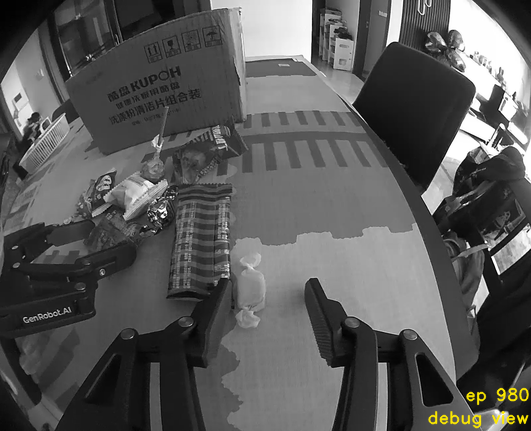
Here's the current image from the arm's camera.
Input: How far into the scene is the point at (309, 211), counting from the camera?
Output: 159 millimeters.
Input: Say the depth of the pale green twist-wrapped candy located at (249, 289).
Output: 119 millimeters.
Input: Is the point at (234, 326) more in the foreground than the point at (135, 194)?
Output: Yes.
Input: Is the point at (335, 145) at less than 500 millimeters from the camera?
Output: Yes.
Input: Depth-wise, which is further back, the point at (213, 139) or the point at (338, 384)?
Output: The point at (213, 139).
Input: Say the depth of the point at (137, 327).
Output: 115 millimeters.
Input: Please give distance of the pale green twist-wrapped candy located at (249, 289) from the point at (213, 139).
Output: 131 millimeters.
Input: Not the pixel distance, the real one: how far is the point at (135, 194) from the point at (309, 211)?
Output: 147 millimeters.
